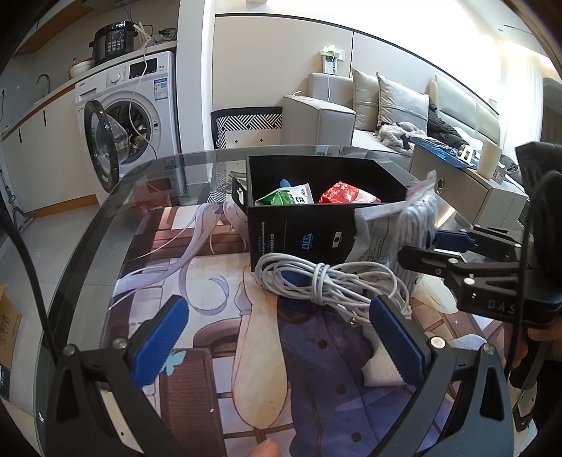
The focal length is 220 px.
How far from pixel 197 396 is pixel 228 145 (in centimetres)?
166.3

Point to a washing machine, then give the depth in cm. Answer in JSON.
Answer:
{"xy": [130, 113], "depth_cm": 75.8}

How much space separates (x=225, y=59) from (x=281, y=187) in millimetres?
1505

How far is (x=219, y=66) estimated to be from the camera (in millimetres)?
1146

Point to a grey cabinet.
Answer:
(467,189)

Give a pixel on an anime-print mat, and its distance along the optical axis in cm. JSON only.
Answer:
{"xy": [218, 266], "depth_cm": 21.1}

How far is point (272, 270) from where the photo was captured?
178 mm

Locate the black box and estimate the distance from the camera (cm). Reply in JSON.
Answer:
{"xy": [299, 232], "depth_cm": 18.4}

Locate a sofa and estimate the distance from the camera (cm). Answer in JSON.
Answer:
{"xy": [365, 139], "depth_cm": 106.7}

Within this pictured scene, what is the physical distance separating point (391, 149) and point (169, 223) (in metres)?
1.140

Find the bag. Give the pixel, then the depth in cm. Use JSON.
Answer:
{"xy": [418, 214], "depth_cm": 14.3}

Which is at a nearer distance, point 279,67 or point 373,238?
point 373,238

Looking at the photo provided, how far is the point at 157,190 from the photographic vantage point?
1.133 ft

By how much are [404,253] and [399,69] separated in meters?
2.049

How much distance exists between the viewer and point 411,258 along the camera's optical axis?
14.6 cm

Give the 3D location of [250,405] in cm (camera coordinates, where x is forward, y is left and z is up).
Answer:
(11.2, 2.0, -11.8)

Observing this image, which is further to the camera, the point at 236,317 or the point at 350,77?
the point at 350,77

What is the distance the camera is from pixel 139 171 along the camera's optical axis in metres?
0.418

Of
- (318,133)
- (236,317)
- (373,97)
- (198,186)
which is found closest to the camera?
(236,317)

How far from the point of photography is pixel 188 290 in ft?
0.606

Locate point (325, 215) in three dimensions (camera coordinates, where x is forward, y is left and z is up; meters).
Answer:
(0.176, -0.038, 0.015)

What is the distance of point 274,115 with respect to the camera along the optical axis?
145.4 centimetres

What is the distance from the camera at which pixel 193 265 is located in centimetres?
21.0
